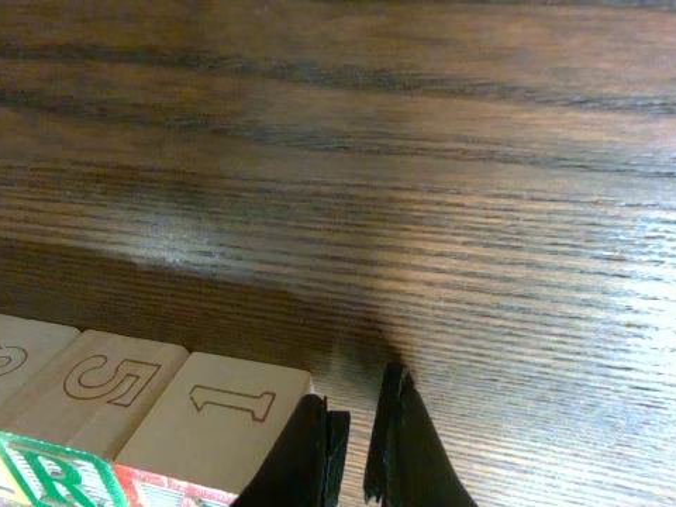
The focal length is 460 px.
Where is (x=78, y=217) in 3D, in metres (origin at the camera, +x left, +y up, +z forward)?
(0.055, 0.008, 0.095)

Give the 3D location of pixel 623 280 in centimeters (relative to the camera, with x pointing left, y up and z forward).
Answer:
(-4.5, -0.4, 7.3)

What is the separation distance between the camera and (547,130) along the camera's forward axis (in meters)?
0.07

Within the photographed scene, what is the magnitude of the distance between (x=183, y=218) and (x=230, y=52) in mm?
33

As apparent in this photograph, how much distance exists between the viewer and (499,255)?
0.08 metres

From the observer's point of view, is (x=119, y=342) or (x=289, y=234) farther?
(x=119, y=342)

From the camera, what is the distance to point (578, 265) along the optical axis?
7.4 cm

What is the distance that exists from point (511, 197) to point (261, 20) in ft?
0.15

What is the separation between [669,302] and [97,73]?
0.333ft

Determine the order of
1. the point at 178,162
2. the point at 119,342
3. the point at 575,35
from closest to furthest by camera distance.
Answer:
the point at 575,35
the point at 178,162
the point at 119,342

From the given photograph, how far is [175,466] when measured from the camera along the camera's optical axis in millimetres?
82

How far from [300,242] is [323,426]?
0.105 feet

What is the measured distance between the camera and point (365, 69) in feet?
0.22

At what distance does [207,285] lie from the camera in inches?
3.77

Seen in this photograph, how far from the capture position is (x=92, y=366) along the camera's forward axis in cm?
10.2

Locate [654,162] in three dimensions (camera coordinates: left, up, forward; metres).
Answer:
(-0.044, 0.013, 0.064)

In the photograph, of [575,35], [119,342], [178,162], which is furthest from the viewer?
[119,342]

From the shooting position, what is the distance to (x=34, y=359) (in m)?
0.10

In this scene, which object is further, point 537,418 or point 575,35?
point 537,418

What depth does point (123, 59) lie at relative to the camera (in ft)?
0.24

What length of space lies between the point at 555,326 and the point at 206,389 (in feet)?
0.23
